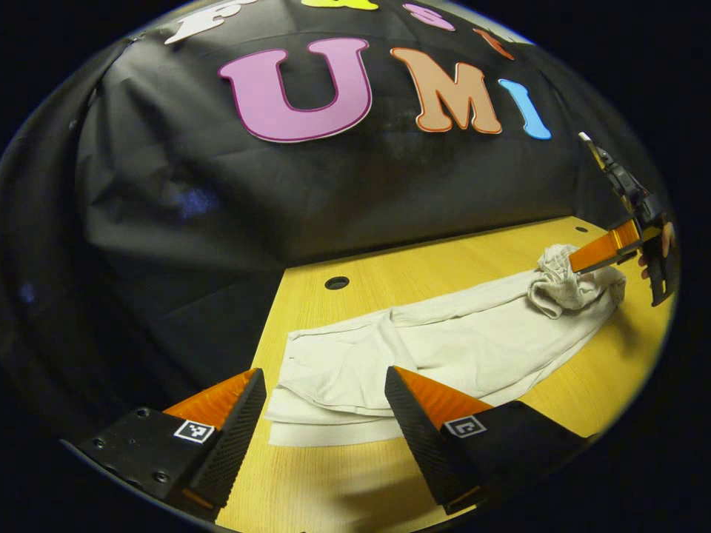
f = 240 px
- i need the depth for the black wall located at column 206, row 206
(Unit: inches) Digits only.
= 16.6
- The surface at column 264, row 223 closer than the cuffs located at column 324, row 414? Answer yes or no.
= No
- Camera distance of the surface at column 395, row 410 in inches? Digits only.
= 4.5
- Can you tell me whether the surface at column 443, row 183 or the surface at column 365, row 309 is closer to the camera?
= surface at column 365, row 309
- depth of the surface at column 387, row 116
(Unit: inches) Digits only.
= 16.3
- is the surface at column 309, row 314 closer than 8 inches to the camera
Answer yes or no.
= No
